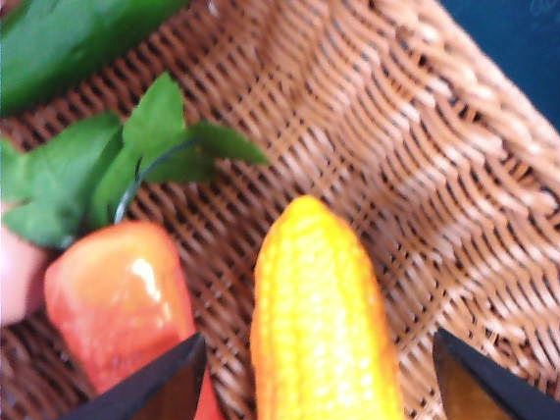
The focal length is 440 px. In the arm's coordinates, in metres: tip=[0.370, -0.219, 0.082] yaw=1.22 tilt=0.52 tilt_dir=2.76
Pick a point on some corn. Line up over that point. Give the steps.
Corn: pixel (328, 353)
Going straight down, the gripper lands at: (324, 342)
Offset right in the image ≈ 0.001 m
Offset up in the image ≈ -0.004 m
Image right, in the arm's axes = (cos(yaw), sin(yaw)) = (cos(1.22), sin(1.22)) = (0.344, 0.939)
Image up, in the arm's axes = (-sin(yaw), cos(yaw)) = (-0.939, 0.344)
Move = offset right × image right + offset up × image up = 0.001 × (0.344, 0.939) + (-0.004) × (-0.939, 0.344) = (0.004, 0.000) m
Target = tip + move = (0.370, -0.219) + (0.004, 0.000) = (0.374, -0.219) m
Length of the move = √(0.004² + 0.000²) = 0.004 m
Already lined up (within 0.02 m)? 0.004 < 0.02, so yes
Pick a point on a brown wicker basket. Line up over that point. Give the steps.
Brown wicker basket: pixel (470, 196)
Going straight down, the gripper lands at: (324, 342)
Offset right in the image ≈ 0.048 m
Offset up in the image ≈ 0.045 m
Image right, in the arm's axes = (cos(yaw), sin(yaw)) = (cos(1.22), sin(1.22)) = (0.344, 0.939)
Image up, in the arm's axes = (-sin(yaw), cos(yaw)) = (-0.939, 0.344)
Move = offset right × image right + offset up × image up = 0.048 × (0.344, 0.939) + 0.045 × (-0.939, 0.344) = (-0.026, 0.061) m
Target = tip + move = (0.370, -0.219) + (-0.026, 0.061) = (0.344, -0.158) m
Length of the move = √((-0.026)² + 0.061²) = 0.066 m
Already lined up (within 0.02 m)? 0.066 ≥ 0.02, so no
